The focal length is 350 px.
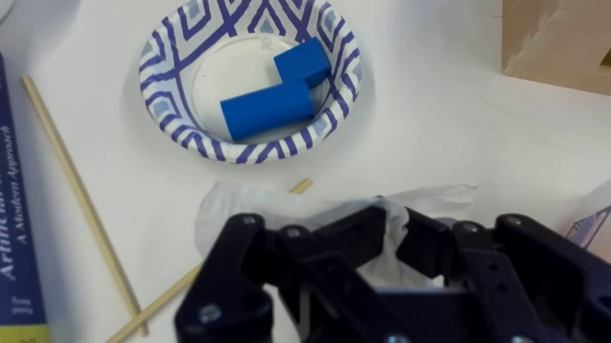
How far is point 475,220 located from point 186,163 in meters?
0.207

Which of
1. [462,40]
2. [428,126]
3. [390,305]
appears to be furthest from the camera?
[462,40]

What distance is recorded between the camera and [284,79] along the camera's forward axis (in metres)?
0.262

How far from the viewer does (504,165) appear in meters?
0.257

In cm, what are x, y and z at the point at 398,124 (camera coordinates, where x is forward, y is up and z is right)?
(26.8, 3.7, 6.9)

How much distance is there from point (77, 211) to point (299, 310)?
0.199m

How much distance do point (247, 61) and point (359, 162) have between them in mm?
122

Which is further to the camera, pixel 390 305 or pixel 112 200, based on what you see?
pixel 112 200

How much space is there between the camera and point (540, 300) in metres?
0.104

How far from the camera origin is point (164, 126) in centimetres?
22.3

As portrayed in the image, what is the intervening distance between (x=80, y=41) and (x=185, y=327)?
0.980 feet

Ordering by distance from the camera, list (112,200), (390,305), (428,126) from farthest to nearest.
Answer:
(428,126), (112,200), (390,305)

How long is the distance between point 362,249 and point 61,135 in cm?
25.5

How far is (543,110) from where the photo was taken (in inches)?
10.80

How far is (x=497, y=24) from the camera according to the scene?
30.4cm

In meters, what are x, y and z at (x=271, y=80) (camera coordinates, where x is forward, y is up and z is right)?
(0.277, 0.073, -0.029)

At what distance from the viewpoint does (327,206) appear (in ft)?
0.515

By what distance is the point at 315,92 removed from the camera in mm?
271

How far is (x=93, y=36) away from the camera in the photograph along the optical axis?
0.951 feet

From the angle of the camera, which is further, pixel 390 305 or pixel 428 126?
pixel 428 126

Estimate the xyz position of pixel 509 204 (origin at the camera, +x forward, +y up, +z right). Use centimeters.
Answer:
(24.7, -2.2, 14.2)

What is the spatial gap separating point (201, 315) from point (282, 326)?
28 millimetres
